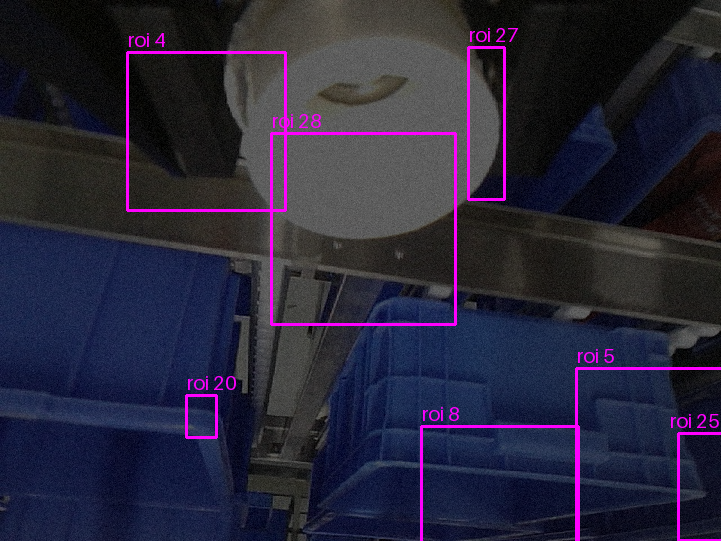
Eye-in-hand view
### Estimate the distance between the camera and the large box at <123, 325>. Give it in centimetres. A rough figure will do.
Roughly 45 centimeters.

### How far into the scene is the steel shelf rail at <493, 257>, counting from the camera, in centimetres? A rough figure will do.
Roughly 52 centimeters.

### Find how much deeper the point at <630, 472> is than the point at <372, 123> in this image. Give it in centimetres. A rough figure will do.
Roughly 41 centimeters.

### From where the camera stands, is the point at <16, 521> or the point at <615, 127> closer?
The point at <16, 521>.

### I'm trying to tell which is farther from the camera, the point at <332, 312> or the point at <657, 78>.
The point at <657, 78>.

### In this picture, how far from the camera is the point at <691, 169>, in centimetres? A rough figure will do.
Roughly 99 centimeters.

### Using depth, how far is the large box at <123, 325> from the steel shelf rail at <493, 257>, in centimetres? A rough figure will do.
Roughly 32 centimeters.

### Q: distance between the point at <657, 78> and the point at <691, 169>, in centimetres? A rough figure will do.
Roughly 19 centimeters.

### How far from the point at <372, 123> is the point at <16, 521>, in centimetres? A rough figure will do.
Roughly 90 centimeters.

